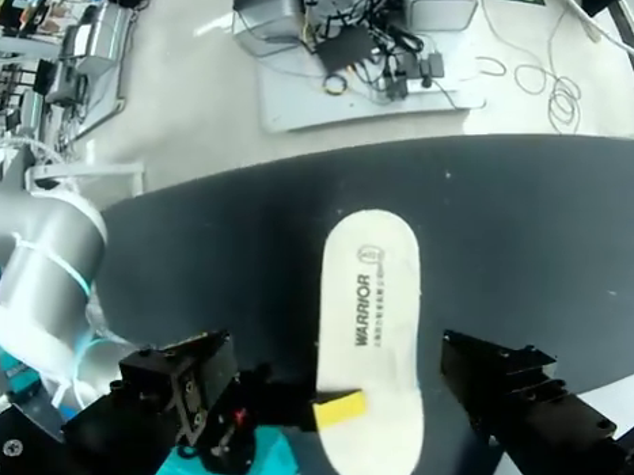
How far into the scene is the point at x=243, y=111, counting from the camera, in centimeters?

I'd say 107.0 cm.

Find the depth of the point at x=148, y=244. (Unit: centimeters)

40.5 cm.

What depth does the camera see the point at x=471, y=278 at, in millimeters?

Roughly 286 mm.

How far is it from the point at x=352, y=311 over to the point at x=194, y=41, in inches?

Around 58.9 in.

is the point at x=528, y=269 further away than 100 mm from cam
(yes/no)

yes

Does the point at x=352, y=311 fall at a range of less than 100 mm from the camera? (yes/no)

no

